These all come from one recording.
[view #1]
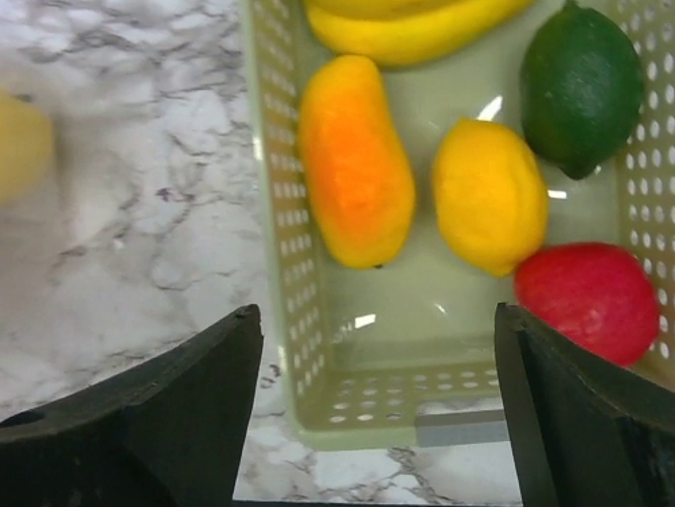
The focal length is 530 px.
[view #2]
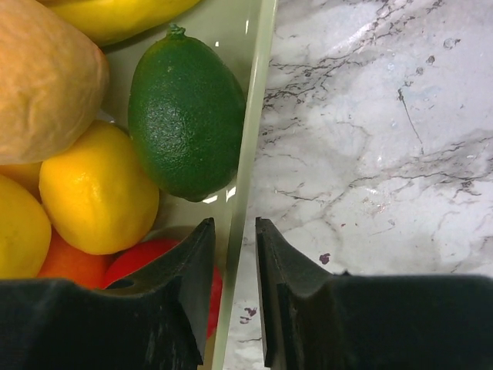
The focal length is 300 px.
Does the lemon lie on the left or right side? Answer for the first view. right
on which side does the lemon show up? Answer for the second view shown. left
